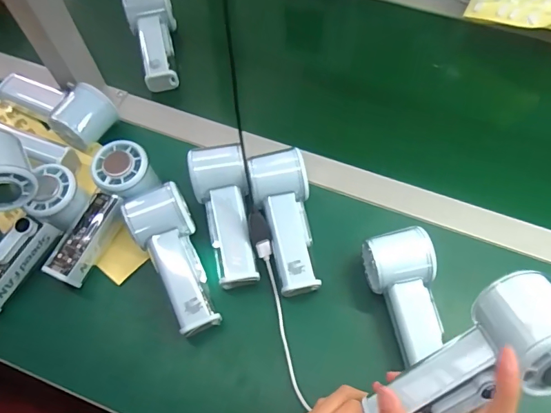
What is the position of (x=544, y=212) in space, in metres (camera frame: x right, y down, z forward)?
(0.470, 0.011, 0.734)

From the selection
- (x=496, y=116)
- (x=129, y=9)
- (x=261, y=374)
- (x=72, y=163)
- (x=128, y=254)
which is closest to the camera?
(x=261, y=374)

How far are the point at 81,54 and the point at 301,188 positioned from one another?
1.036 ft

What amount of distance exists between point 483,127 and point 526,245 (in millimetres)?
293

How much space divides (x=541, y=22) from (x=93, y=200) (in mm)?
563

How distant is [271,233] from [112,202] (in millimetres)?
166

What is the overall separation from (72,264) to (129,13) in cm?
36.4

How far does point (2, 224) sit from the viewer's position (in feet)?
1.598

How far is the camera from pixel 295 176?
44.7cm

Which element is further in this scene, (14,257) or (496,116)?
(496,116)

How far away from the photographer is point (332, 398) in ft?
1.008

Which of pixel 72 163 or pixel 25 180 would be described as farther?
pixel 72 163

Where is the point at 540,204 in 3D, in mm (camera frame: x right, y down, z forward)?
(459, -2, 730)

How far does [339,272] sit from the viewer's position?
459 millimetres

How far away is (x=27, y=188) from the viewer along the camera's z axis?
0.424 meters

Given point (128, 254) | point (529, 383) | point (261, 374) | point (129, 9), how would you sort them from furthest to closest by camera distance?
point (129, 9) > point (128, 254) > point (261, 374) > point (529, 383)

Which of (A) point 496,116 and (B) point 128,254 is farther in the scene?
(A) point 496,116

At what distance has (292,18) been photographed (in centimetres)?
79.4

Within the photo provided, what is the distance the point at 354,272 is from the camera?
1.491 feet

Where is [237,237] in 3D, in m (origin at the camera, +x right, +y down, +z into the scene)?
(-0.037, 0.032, 0.438)

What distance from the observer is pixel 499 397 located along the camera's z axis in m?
0.221

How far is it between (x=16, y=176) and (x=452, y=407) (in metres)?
0.408

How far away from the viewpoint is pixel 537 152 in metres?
0.700
